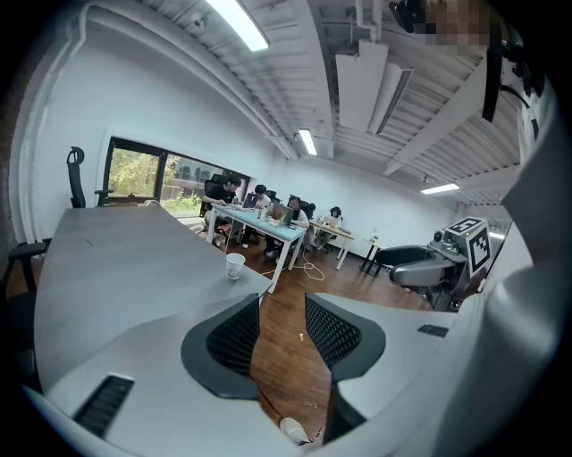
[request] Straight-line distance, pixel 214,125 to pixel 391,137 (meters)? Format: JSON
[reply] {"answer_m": 3.70}
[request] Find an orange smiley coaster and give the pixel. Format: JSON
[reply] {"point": null}
